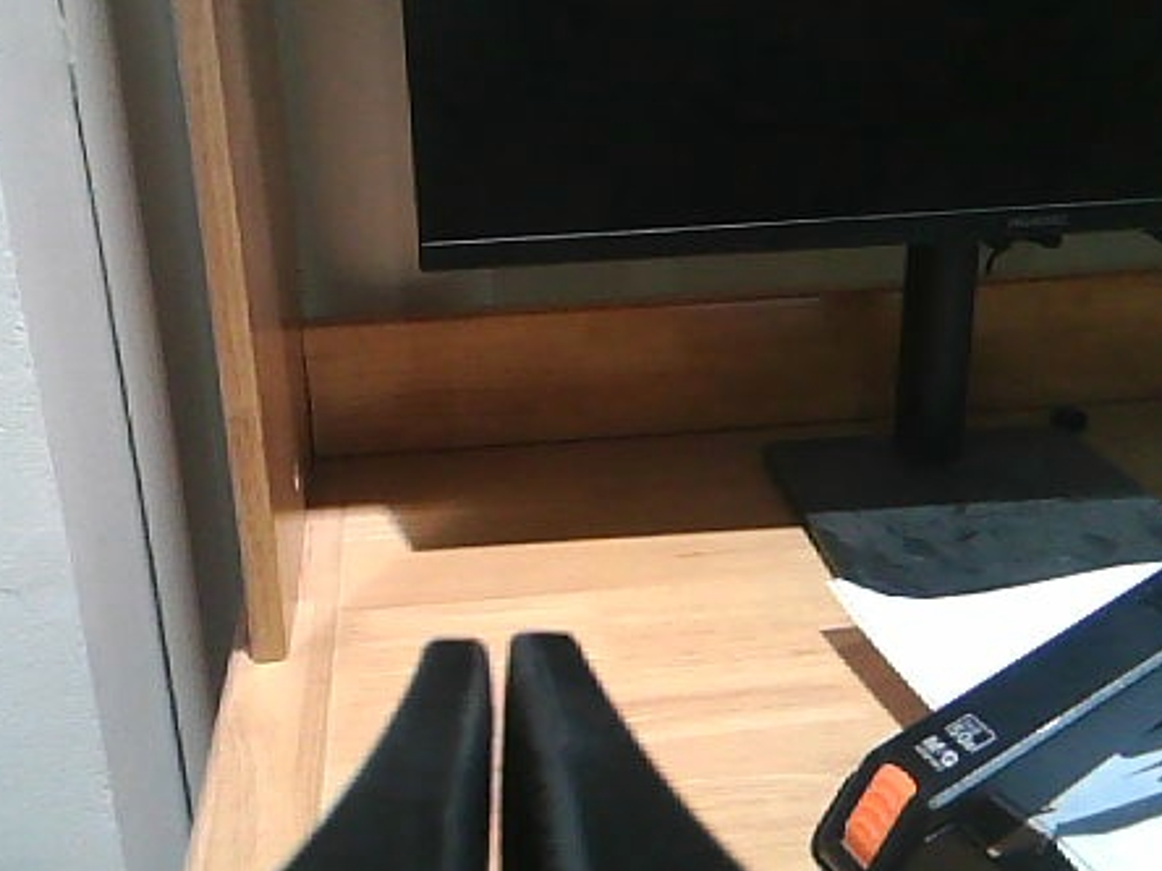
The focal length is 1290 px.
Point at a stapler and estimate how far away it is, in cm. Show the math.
Location: (1076, 738)
Endpoints: (995, 675), (1092, 831)
Apparent size = √((1092 - 995)² + (831 - 675)²) = 184 px
Actual size ≈ 5.3 cm
Distance = focal length × actual size / apparent size = 1290 × 5.3 / 184 = 37.2 cm
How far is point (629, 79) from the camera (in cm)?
51.8
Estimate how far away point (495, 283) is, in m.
0.736
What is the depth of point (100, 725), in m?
0.517
